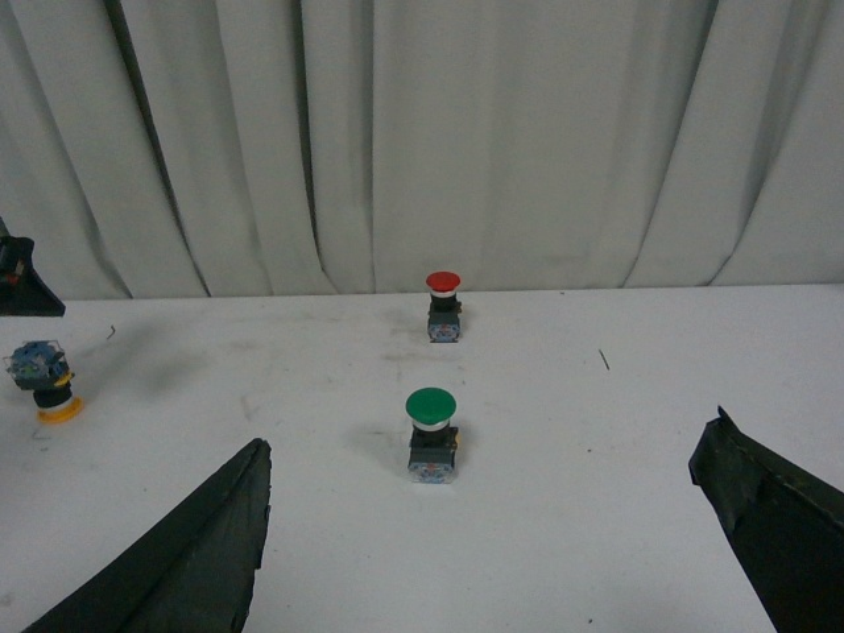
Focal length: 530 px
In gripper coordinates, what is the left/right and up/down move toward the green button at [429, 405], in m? 0.004 to the left and 0.182 down
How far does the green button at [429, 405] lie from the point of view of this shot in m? 0.395
